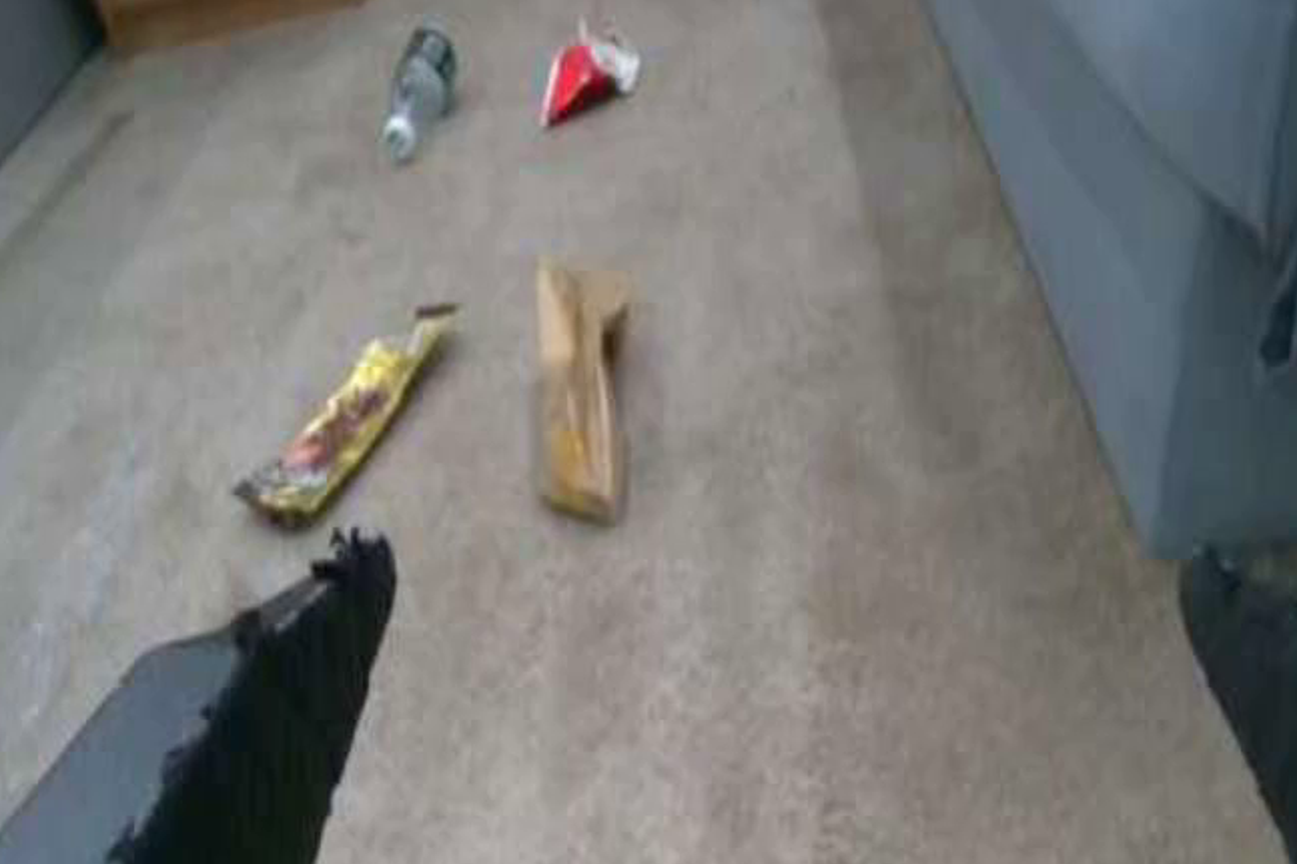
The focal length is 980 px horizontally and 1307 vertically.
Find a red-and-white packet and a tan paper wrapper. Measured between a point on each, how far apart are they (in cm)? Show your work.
Red-and-white packet: pixel (594, 71), depth ≈ 110.2 cm
Tan paper wrapper: pixel (582, 307), depth ≈ 72.9 cm
Offset in the image plane ≈ 28.2 cm
Depth offset = 110.2 - 72.9 = 37.3 cm
Total distance = sqrt(offset in the image plane^2 + depth offset^2) = sqrt(28.2^2 + 37.3^2) = 46.8 cm
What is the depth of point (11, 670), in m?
0.673
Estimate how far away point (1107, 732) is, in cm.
49.9
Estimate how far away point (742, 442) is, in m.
0.696
